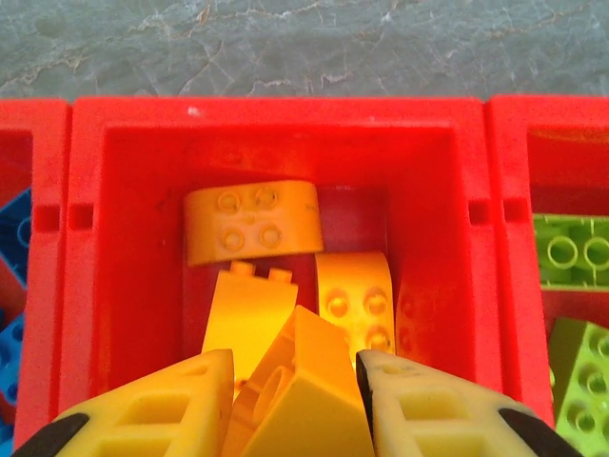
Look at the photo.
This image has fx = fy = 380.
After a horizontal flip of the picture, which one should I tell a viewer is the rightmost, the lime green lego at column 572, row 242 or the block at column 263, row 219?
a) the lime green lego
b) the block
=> b) the block
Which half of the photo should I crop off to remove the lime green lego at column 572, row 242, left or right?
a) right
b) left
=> a) right
